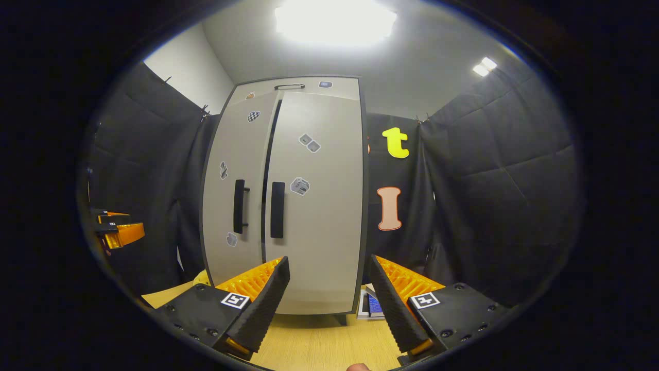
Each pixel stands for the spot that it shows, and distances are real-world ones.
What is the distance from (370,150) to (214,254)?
3.478 feet

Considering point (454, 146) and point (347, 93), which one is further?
point (454, 146)

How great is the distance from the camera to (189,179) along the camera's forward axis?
0.838 m

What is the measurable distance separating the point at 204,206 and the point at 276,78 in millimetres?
614

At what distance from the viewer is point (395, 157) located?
1031 mm

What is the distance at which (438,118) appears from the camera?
823mm

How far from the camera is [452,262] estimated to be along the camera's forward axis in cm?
65.8

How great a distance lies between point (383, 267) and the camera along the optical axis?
11.6 centimetres

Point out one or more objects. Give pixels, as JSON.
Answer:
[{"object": "shoe cabinet", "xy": [289, 200]}]

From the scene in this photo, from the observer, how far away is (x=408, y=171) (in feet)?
3.313

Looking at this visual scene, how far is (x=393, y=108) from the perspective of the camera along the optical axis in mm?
1175

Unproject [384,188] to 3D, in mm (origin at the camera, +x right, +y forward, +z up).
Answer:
(343, 1003, 4)

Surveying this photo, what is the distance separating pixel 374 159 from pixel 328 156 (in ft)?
2.346

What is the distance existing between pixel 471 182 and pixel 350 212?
0.682m

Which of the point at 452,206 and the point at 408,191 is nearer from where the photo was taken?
the point at 452,206

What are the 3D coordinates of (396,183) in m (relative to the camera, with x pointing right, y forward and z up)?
(0.423, 1.003, 0.042)

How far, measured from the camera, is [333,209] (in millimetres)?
384

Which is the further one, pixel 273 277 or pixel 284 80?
pixel 284 80
